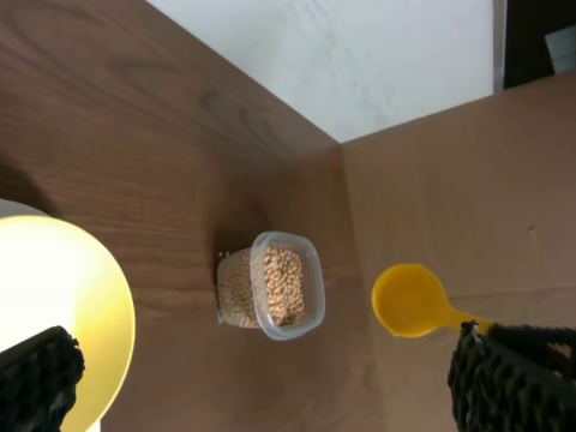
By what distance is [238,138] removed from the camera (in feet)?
1.856

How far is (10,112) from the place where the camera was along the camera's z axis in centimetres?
27.5

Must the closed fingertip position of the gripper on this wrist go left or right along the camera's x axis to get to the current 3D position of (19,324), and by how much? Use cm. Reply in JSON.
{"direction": "left", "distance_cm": 15.0}

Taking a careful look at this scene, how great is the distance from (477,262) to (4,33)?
82.7cm

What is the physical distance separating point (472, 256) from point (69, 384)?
2.754 feet

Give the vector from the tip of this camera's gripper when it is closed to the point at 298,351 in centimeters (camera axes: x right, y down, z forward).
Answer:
(2.0, 17.3, 50.3)

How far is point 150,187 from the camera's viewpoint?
0.389 metres

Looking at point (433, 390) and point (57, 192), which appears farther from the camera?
point (433, 390)

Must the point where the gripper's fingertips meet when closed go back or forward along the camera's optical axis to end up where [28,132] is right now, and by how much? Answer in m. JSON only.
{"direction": "forward", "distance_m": 0.189}

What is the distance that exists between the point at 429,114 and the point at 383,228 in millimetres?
273

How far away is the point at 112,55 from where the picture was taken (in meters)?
0.376

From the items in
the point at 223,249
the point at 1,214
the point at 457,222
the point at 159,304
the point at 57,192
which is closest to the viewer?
the point at 1,214

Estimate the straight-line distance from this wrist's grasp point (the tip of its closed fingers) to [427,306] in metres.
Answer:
0.294

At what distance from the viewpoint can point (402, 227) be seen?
0.886 meters

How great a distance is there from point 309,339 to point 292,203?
0.228 metres

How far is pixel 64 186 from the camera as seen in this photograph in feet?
0.993

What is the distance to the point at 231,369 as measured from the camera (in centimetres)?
44.5

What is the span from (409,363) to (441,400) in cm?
9.2

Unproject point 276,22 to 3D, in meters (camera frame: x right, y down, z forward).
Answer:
(-0.016, -0.256, 0.513)

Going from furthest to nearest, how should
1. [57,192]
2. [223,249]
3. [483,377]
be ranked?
[223,249], [57,192], [483,377]

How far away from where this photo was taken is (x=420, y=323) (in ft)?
1.154

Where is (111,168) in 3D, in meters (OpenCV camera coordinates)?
(-0.162, -0.043, 0.349)

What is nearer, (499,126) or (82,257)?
(82,257)

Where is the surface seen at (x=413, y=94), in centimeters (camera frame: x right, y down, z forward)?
(24.5, -23.9, 77.4)

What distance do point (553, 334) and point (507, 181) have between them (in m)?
0.575

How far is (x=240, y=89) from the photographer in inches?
23.66

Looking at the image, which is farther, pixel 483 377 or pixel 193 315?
pixel 193 315
